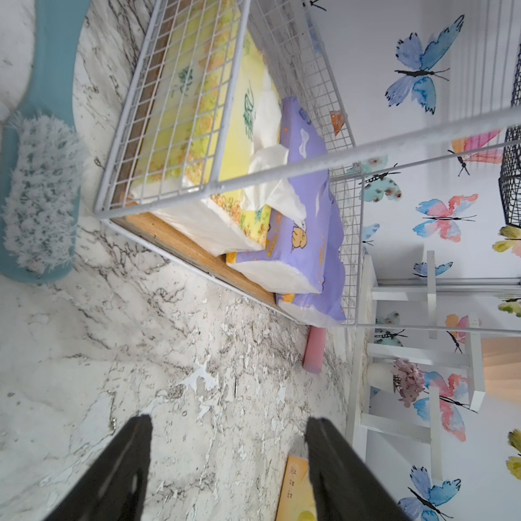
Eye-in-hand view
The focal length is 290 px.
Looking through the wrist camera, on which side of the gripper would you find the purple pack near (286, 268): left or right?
Right.
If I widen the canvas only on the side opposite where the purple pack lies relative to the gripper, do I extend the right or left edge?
Left.
